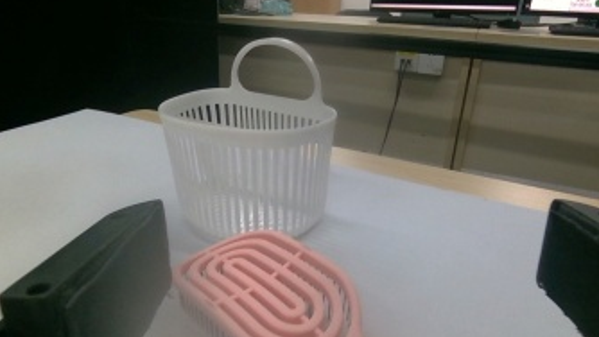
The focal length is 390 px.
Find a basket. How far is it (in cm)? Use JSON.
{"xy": [248, 138], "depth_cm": 25.2}
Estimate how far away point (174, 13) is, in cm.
137.4
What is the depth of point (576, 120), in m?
1.243
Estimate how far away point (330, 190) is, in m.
0.379
